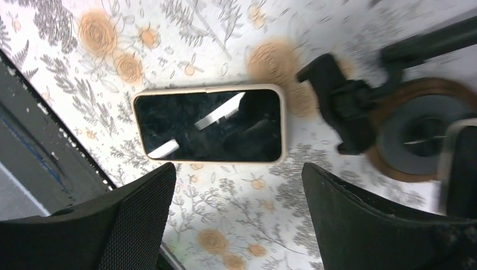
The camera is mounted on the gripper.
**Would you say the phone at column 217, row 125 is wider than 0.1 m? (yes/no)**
no

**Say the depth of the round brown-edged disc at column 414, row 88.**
The depth is 19.4 cm.

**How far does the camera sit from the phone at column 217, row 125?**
Maybe 23.0 cm.

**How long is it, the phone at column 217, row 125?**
Roughly 14.8 cm.

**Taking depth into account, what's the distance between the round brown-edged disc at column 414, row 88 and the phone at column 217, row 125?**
~16.8 cm

